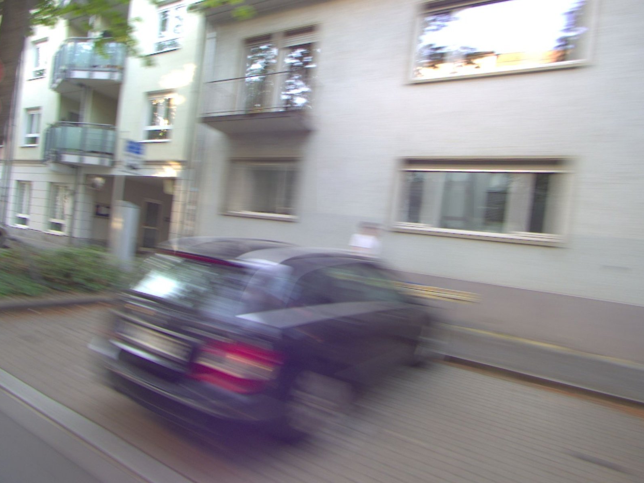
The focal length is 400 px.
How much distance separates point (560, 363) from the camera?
6.11m

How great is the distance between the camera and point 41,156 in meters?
15.9

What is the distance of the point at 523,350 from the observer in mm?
6600

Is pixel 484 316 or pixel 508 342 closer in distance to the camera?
pixel 508 342

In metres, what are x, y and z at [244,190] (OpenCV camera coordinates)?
(-2.55, -1.62, 13.05)

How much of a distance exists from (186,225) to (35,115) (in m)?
10.8

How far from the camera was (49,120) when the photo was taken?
15777 millimetres

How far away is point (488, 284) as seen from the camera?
777 cm

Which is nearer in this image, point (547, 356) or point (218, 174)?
point (547, 356)

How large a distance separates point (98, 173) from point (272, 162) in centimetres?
755

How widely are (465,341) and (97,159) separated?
42.0ft

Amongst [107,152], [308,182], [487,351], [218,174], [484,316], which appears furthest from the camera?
[107,152]

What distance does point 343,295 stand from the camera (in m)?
3.79

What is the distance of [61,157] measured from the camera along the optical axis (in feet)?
44.4

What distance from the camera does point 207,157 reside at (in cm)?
1146

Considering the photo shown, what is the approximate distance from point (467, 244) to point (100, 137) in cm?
1239

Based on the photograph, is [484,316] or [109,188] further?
[109,188]

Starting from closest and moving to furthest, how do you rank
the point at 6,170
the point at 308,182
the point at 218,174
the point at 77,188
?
1. the point at 308,182
2. the point at 218,174
3. the point at 77,188
4. the point at 6,170

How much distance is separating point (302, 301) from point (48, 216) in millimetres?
16800

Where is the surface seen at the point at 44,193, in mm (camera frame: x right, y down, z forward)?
(-11340, -1894, 15630)

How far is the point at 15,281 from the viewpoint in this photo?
5.71 m

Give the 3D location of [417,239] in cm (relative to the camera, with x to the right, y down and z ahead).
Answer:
(199, -4, 843)

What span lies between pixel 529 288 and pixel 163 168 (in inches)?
411
